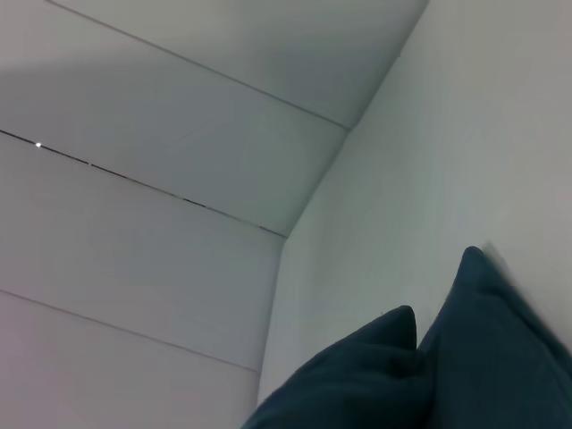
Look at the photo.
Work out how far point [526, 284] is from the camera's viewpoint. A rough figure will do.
It's roughly 40 centimetres from the lens.
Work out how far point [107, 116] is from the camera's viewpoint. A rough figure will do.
It's roughly 116 centimetres from the lens.
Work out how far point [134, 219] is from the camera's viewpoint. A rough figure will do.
It's roughly 124 centimetres from the lens.
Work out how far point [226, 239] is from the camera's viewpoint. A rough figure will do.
It's roughly 130 centimetres from the lens.
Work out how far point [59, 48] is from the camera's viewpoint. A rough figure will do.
It's roughly 106 centimetres from the lens.
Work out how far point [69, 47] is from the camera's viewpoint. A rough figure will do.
It's roughly 105 centimetres from the lens.
